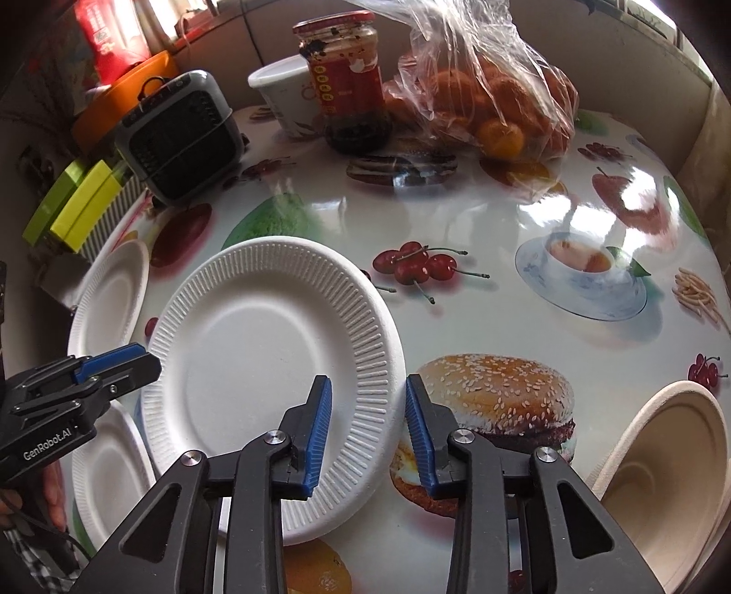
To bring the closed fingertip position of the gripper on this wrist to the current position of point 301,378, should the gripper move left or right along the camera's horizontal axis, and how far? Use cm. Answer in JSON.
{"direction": "left", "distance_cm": 3.3}

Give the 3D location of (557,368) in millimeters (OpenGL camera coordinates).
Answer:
(101, -30, -121)

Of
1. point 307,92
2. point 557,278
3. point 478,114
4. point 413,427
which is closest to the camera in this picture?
point 413,427

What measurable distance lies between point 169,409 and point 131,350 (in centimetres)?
5.0

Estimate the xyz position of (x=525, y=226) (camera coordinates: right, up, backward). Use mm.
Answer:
(110, 57, -164)

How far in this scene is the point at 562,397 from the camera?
0.114 m

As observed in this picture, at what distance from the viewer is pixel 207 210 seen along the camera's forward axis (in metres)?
0.238

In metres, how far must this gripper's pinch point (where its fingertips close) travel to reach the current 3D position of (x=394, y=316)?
0.043

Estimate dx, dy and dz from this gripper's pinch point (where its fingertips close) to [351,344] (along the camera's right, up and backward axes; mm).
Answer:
(-7, 21, -3)

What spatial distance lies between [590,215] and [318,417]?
23.2 cm

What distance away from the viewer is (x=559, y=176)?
7.14 inches

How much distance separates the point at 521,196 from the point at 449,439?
7.29 inches

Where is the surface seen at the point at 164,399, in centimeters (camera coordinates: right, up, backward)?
(-13.2, -5.8, -14.6)

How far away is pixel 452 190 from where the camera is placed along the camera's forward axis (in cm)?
18.8

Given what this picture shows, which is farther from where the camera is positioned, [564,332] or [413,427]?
[564,332]

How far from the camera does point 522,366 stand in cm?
12.6

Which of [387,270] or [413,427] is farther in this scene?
[387,270]

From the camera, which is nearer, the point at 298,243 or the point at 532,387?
the point at 532,387

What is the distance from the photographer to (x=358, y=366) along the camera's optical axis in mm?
127

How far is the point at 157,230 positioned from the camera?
24.9 cm

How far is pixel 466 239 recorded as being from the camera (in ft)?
0.545

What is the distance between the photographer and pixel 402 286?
0.159 metres

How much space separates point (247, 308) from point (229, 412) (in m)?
0.064

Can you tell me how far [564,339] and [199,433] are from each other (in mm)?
218

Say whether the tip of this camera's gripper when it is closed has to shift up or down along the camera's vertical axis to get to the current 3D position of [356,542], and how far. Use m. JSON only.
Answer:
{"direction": "down", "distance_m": 0.075}

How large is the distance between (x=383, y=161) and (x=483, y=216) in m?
0.102

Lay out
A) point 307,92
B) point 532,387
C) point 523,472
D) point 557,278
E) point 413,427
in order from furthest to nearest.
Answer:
point 307,92
point 557,278
point 532,387
point 413,427
point 523,472
